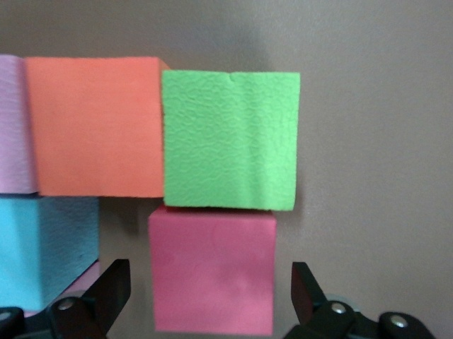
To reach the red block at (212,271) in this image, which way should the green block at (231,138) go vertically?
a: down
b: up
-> a
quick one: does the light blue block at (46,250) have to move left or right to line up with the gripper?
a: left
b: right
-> b
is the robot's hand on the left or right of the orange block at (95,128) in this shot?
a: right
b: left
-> a
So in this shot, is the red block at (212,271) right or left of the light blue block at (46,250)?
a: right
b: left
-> a
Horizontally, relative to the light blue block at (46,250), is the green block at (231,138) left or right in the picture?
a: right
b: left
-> a
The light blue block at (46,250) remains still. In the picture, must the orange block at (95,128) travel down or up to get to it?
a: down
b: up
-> a
